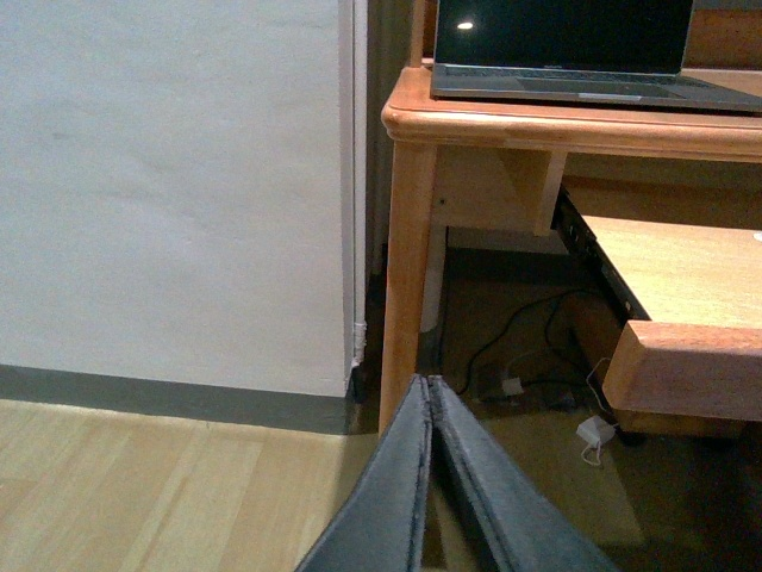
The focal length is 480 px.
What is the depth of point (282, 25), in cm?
62.2
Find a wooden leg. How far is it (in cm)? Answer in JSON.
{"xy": [413, 160], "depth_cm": 41.0}
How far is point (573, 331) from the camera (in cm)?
137.1
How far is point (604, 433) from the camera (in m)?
1.016
